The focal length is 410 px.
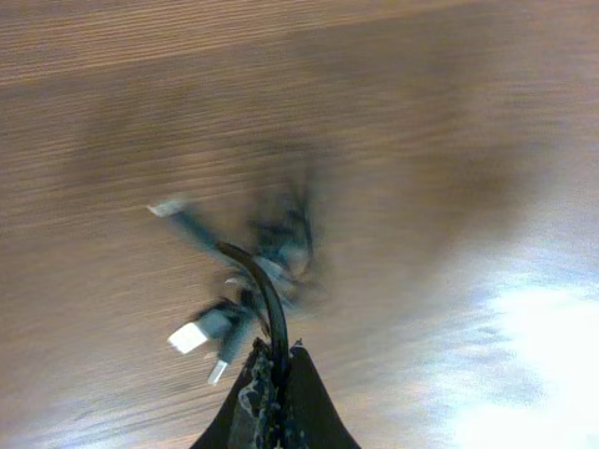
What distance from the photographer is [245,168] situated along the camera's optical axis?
0.297m

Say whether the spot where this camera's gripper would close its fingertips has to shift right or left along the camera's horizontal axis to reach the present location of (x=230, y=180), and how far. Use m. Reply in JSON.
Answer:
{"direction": "left", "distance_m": 0.047}

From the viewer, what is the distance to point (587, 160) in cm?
33.2

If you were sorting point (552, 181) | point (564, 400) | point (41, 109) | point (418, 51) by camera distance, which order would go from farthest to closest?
point (564, 400)
point (552, 181)
point (418, 51)
point (41, 109)

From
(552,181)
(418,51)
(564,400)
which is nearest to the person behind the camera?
(418,51)

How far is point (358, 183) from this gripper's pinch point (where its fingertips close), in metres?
0.229

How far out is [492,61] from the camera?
1.027 feet

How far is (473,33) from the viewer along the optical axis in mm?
309

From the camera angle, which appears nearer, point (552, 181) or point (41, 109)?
point (41, 109)

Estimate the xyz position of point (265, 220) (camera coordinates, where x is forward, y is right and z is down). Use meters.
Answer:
(0.303, -0.026, -0.003)

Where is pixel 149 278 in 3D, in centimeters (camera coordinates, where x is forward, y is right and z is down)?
(29.6, -11.1, 4.0)

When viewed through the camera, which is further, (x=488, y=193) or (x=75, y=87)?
(x=488, y=193)

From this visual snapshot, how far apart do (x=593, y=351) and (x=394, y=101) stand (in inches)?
10.81

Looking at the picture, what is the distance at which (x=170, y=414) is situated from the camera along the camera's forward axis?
12.16 inches

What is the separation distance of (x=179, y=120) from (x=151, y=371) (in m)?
0.189

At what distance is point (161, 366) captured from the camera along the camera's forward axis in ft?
0.997

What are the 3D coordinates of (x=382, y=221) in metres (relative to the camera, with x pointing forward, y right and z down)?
(0.315, 0.064, -0.002)

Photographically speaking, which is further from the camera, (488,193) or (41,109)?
(488,193)

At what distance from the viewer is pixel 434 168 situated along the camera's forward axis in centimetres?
31.6

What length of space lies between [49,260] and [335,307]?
0.214 metres

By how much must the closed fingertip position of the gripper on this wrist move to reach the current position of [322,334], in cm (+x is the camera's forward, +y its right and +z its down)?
(22.3, 2.2, 5.3)

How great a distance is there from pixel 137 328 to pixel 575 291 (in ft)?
1.168

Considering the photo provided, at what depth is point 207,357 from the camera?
308mm

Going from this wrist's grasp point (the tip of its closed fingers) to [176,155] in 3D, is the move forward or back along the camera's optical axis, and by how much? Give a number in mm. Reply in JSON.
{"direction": "forward", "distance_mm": 194}

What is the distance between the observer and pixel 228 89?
0.950 feet

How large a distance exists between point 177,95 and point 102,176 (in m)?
0.079

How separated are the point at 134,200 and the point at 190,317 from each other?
0.096m
